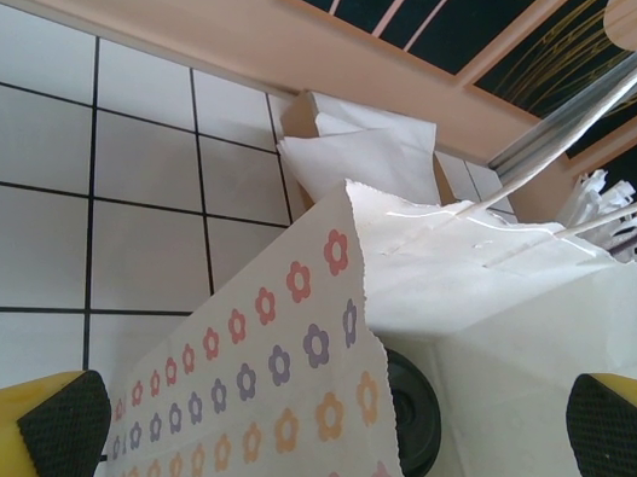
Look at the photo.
What's the depth to the spot at pixel (484, 361)? Answer in cm. A rough figure will do. Digits only.
34
Is the spot at pixel (577, 54) further away from the camera than the spot at pixel (439, 432)? (yes/no)
yes
Say how far the spot at pixel (451, 465) is from the spot at pixel (439, 432). Answer in cm. A rough figure will do. Digits only.
4
Please tell me whether the spot at pixel (451, 465) or the spot at pixel (137, 24) is farther from the camera.
spot at pixel (137, 24)
Compared with the spot at pixel (171, 27), is the spot at pixel (536, 149) closer to the camera? (yes/no)
no
Between the spot at pixel (137, 24) and the spot at pixel (536, 149), what's the distance? Answer in cm. A rough figure will do. Digits only.
70
